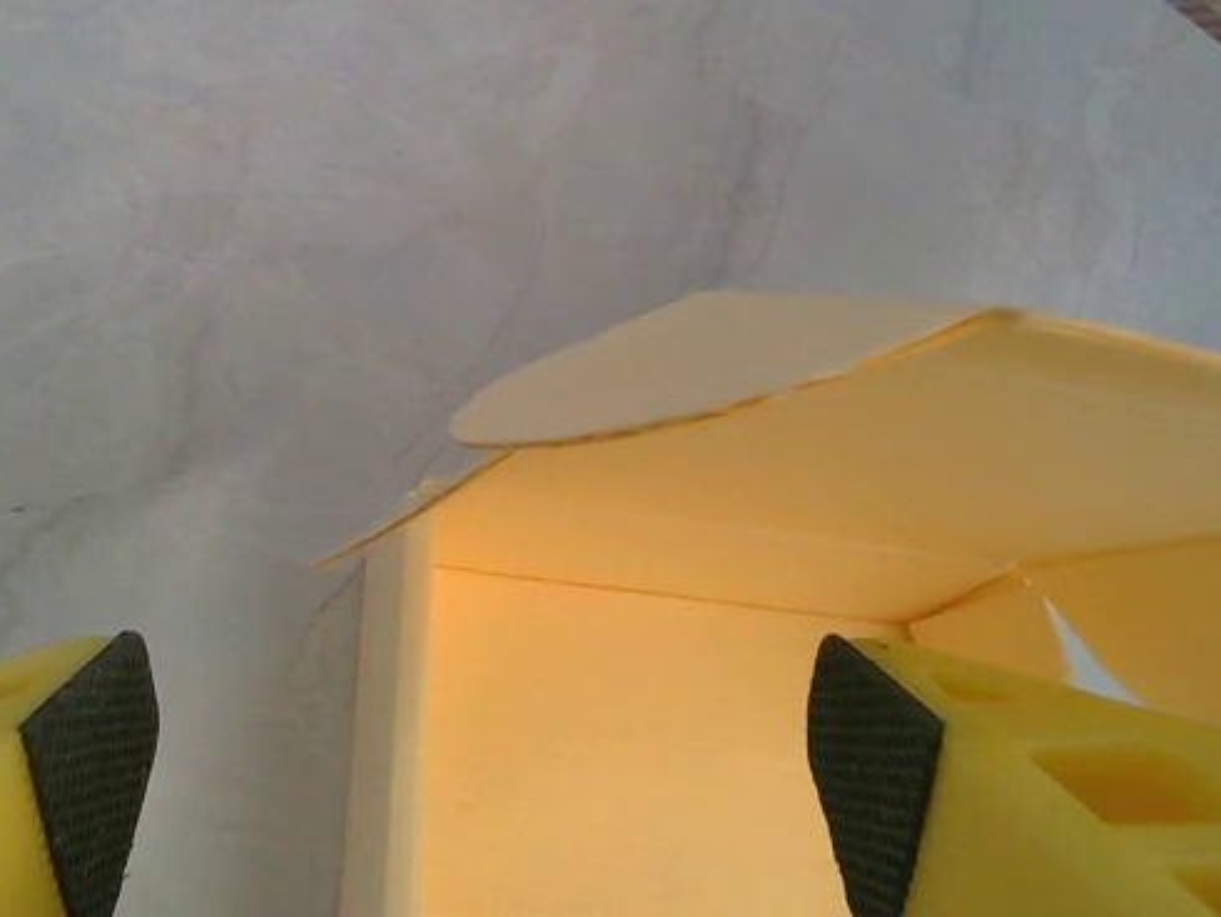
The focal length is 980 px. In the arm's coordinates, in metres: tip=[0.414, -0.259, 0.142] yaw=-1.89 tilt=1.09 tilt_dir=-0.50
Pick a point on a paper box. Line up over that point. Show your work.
Paper box: at (606, 786)
Going straight down, the gripper lands at: (282, 844)
Error right in the picture ≈ 0.069 m
Error up in the picture ≈ 0.013 m
Picture right, in the arm's axes = (cos(yaw), sin(yaw)) = (cos(-1.89), sin(-1.89)) = (-0.314, -0.949)
Picture up, in the arm's axes = (-sin(yaw), cos(yaw)) = (0.949, -0.314)
Move = error right × picture right + error up × picture up = 0.069 × (-0.314, -0.949) + 0.013 × (0.949, -0.314) = (-0.009, -0.070) m
New position = tip + move = (0.414, -0.259) + (-0.009, -0.070) = (0.405, -0.329) m
Length of the move = √((-0.009)² + (-0.070)²) = 0.071 m
Already lined up (within 0.02 m)? 0.071 ≥ 0.02, so no
